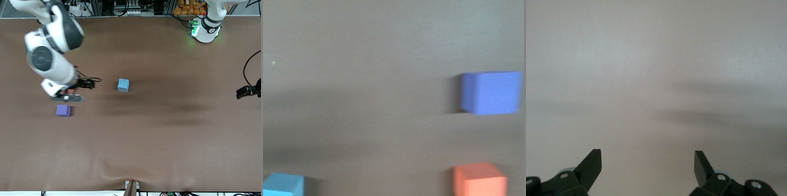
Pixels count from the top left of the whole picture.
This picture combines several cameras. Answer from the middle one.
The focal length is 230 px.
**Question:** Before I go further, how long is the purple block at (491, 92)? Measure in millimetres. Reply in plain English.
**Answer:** Based on the photo, the length of the purple block at (491, 92) is estimated at 90 mm.

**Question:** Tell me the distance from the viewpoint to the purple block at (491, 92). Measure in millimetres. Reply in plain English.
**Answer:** The scene depth at the purple block at (491, 92) is 329 mm.

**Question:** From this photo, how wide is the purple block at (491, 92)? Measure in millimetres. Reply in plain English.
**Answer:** The purple block at (491, 92) is approximately 60 mm in width.

